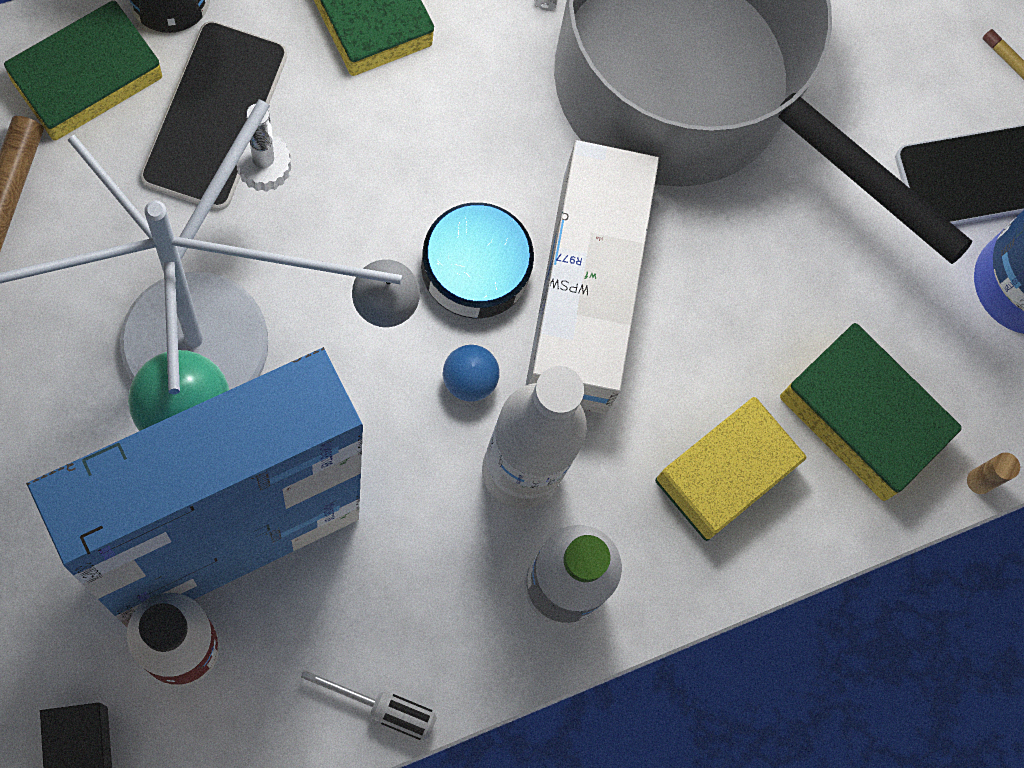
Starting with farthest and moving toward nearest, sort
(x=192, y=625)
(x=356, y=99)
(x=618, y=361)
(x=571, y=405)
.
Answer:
(x=356, y=99) > (x=618, y=361) > (x=192, y=625) > (x=571, y=405)

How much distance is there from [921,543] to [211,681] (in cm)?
54.1

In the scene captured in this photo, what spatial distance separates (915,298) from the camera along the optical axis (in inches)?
51.43

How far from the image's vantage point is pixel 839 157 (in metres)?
1.199

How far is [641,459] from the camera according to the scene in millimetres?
1249

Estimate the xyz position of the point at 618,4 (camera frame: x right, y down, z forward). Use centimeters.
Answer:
(8.7, -31.1, 134.6)

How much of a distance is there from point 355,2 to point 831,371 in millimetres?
470

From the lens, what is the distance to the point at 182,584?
111.4 cm

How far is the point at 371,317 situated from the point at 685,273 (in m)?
0.354

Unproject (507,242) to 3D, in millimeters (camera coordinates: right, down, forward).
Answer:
(-3, -108, 1248)

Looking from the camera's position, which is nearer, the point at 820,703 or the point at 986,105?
the point at 986,105

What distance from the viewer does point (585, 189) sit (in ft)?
4.031

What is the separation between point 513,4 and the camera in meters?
1.341

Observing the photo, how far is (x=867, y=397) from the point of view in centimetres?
123.9

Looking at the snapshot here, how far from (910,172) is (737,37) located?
179mm

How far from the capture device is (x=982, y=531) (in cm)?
209.0

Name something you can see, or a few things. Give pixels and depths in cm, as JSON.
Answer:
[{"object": "can", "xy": [477, 260], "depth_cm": 124.1}, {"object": "ball", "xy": [385, 296], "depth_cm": 101.4}]

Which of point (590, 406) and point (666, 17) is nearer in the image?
point (590, 406)
